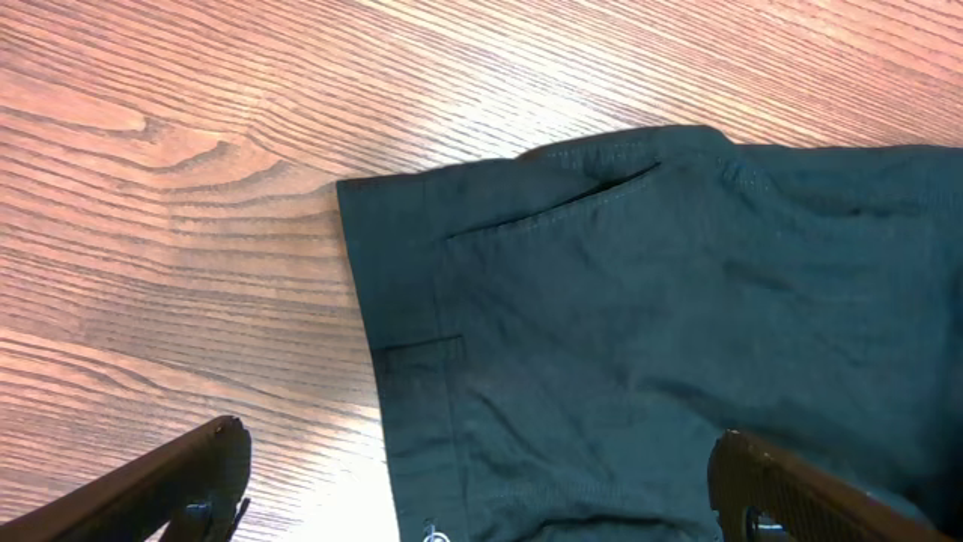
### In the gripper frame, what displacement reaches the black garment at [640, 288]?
Right by 9.4 cm / down by 6.6 cm / forward by 19.0 cm

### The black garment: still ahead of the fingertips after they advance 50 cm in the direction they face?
Nope

